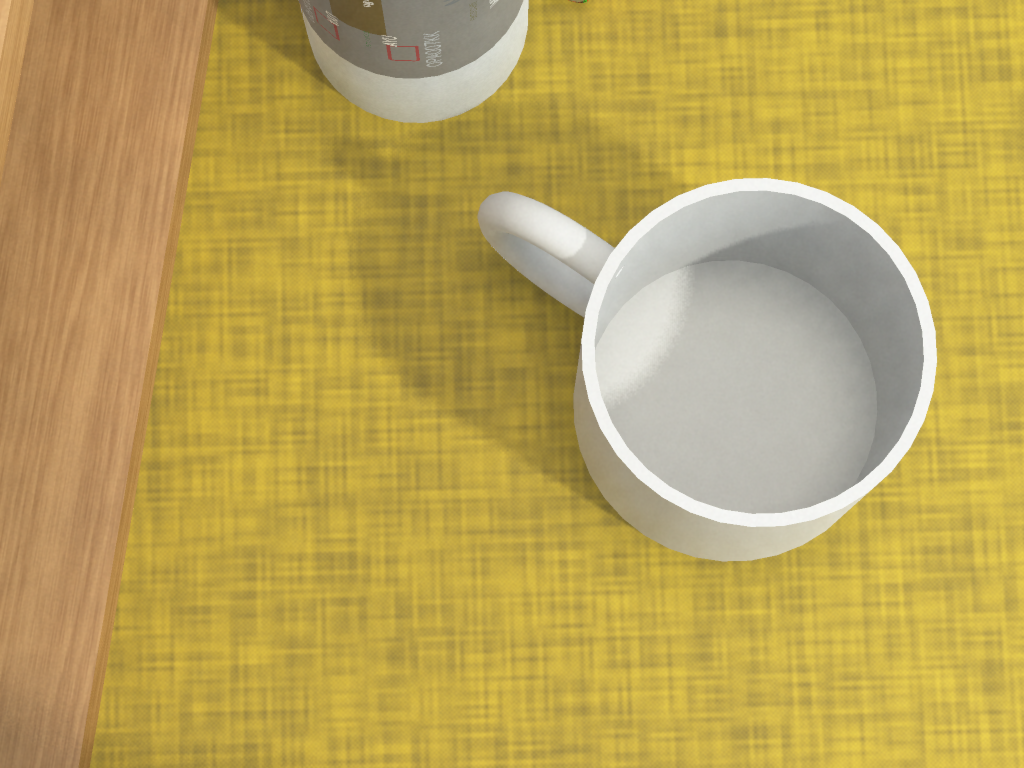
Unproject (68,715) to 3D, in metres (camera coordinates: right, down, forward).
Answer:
(-0.111, 0.083, 0.606)

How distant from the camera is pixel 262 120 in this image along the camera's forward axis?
650 mm

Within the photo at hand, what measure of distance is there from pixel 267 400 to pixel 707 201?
137 mm

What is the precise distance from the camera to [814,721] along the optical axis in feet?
2.040

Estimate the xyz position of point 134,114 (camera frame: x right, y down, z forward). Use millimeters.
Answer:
(-99, -70, 633)

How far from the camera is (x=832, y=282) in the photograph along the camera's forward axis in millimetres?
622

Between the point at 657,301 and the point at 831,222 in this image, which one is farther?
the point at 657,301

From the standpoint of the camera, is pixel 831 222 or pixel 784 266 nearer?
pixel 831 222

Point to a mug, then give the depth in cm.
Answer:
(734, 358), 63.4 cm

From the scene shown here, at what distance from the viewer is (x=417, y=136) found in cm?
64.9

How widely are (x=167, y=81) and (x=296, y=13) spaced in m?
0.043

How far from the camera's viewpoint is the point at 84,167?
631mm

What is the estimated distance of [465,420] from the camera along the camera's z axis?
63.5 centimetres

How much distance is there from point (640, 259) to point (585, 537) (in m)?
0.081

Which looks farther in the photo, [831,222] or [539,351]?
[539,351]

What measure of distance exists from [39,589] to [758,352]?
19.5cm

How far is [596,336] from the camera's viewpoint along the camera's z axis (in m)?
0.607

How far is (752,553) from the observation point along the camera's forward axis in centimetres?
61.1
